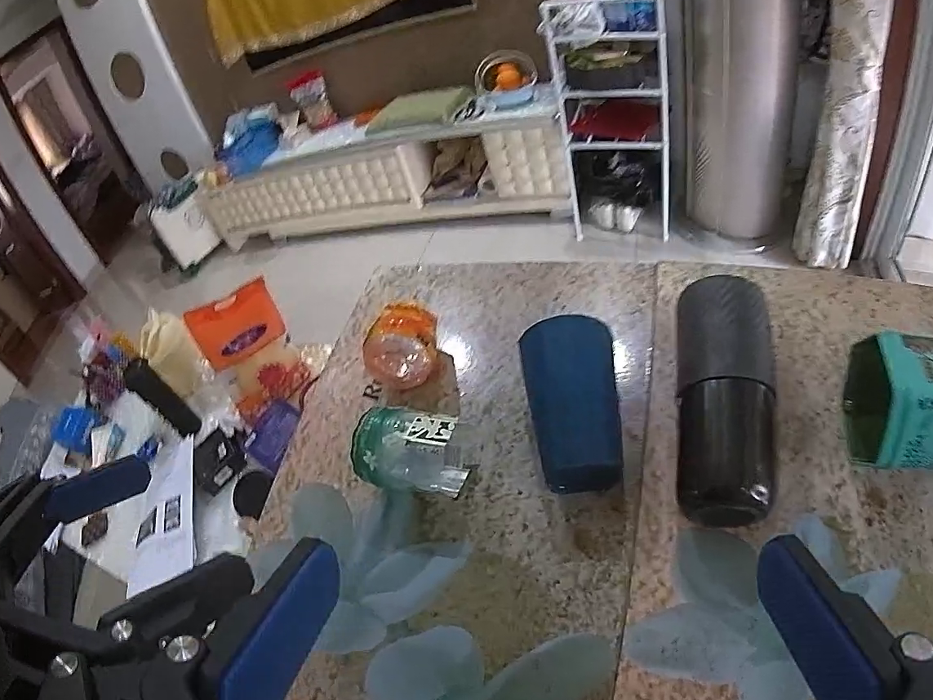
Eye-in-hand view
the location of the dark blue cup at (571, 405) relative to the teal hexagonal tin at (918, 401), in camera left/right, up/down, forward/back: 22.8 centimetres left, 0.3 centimetres down and 8.6 centimetres forward
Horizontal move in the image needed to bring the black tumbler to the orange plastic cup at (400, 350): left.
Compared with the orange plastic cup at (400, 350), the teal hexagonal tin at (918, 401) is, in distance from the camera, closer.
